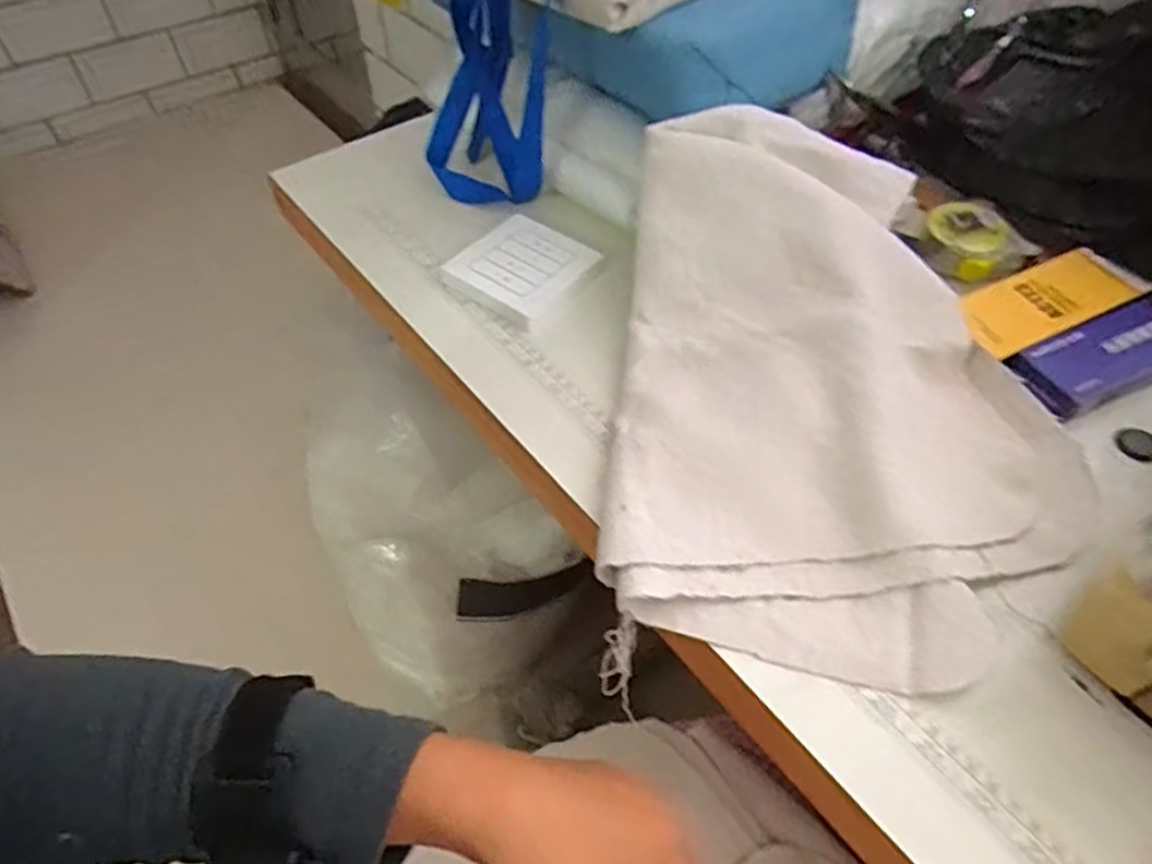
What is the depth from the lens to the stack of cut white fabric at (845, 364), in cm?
41.0
